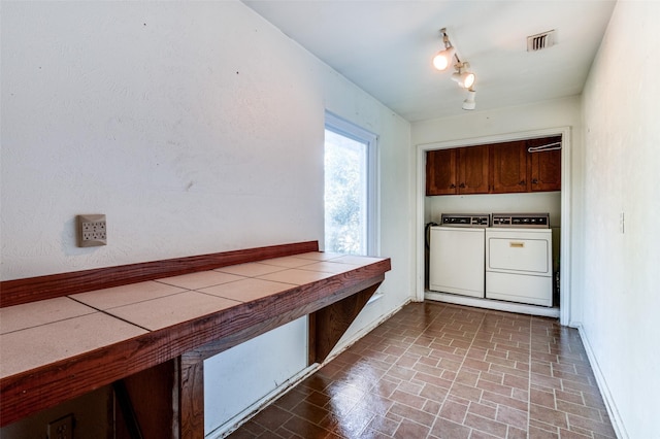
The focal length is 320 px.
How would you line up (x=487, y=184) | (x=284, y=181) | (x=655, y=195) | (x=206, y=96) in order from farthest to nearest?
1. (x=487, y=184)
2. (x=284, y=181)
3. (x=206, y=96)
4. (x=655, y=195)

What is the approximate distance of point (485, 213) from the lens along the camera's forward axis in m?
4.67

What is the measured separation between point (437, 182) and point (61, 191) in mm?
4402

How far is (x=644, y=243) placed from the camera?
4.72ft

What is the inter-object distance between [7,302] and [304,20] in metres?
2.04

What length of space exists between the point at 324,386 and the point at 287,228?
3.76ft

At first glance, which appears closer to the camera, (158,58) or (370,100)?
(158,58)

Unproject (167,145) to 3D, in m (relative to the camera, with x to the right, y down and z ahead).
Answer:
(-0.77, -0.35, 1.53)

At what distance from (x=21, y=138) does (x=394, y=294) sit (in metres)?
3.57

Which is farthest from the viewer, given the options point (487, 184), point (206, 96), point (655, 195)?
point (487, 184)

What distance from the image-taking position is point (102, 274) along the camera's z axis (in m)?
1.28

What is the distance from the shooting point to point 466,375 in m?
2.41

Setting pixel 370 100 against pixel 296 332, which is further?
pixel 370 100

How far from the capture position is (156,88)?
1.48 meters

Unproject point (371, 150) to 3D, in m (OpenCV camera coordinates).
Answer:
(0.44, -0.73, 3.43)

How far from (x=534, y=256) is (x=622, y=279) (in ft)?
7.52

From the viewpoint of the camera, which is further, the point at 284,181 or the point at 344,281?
the point at 284,181

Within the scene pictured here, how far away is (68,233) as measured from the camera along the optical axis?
3.98 ft

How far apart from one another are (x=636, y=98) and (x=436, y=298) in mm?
3388

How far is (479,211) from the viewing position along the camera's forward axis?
476 cm

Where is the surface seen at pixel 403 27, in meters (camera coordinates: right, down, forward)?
(0.48, -1.26, 2.12)

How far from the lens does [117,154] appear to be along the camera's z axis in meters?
1.35

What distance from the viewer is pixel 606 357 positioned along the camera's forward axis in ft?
6.98
